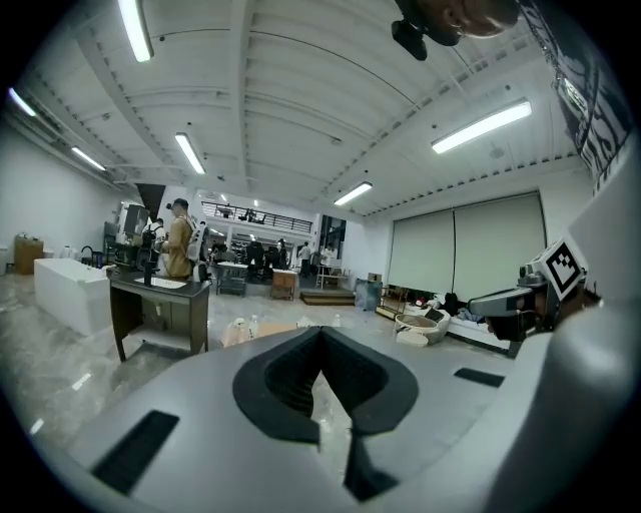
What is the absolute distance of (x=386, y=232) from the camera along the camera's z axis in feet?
13.613

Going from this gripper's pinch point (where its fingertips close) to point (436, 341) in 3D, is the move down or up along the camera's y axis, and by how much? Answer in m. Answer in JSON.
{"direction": "down", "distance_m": 1.352}

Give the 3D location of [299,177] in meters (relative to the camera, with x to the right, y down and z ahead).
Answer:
(-0.413, -1.704, 3.118)

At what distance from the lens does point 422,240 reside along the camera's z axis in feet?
10.720

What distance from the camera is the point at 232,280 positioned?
356.8 cm

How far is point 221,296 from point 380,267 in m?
4.282

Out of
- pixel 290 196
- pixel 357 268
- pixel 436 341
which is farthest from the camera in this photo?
pixel 357 268

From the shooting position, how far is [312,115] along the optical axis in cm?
149.7

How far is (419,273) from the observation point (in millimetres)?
3271

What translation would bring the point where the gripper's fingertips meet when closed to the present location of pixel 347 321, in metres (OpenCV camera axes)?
(0.570, 1.300, 2.811)

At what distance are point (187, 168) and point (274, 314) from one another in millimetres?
3974

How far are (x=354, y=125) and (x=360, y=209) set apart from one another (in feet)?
10.037

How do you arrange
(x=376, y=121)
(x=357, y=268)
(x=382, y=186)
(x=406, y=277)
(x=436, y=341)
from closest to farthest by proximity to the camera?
(x=376, y=121) → (x=436, y=341) → (x=382, y=186) → (x=406, y=277) → (x=357, y=268)

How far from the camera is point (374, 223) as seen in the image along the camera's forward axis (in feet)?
15.217

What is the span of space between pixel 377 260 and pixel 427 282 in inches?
62.67

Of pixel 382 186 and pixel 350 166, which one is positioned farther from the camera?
pixel 382 186

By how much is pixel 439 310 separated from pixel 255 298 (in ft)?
13.454

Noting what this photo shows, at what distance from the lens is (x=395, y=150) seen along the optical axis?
187.8 cm

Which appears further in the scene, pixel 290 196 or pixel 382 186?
pixel 290 196

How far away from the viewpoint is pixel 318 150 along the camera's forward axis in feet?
7.168

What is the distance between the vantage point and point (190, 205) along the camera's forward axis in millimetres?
3194

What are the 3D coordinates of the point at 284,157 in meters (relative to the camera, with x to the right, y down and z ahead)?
(-0.613, -1.770, 2.448)

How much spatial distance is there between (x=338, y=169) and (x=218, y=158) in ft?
7.908

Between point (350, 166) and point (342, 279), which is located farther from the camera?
point (342, 279)

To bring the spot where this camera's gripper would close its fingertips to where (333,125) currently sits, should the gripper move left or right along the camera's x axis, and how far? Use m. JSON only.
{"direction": "right", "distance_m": 0.180}

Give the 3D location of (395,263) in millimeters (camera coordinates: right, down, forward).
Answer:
(2118, 224, 3938)

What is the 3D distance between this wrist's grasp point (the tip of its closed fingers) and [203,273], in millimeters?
1978
